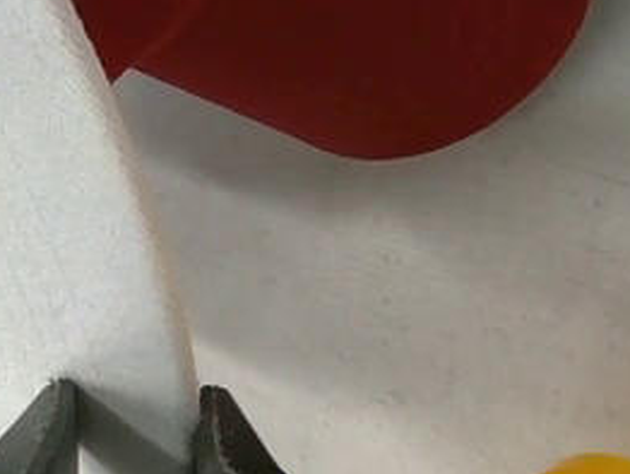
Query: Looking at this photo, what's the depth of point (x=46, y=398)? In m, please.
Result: 0.130 m
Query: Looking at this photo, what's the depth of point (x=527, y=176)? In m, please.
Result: 0.239 m
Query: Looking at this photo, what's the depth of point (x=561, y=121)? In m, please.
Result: 0.231 m
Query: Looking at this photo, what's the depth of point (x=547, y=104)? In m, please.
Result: 0.233 m
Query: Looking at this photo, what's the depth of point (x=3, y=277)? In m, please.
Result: 0.145 m
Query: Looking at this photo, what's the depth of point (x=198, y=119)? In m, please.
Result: 0.313 m
